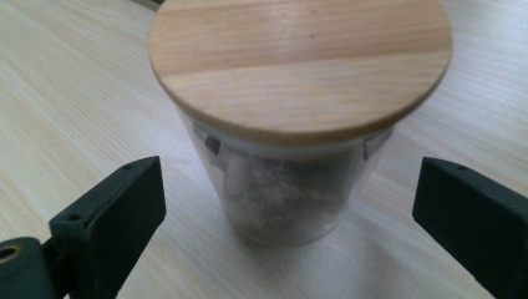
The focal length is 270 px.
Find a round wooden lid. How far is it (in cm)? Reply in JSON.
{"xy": [295, 72], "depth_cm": 5.3}
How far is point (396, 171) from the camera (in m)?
0.137
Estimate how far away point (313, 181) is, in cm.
7.5
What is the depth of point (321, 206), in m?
0.088
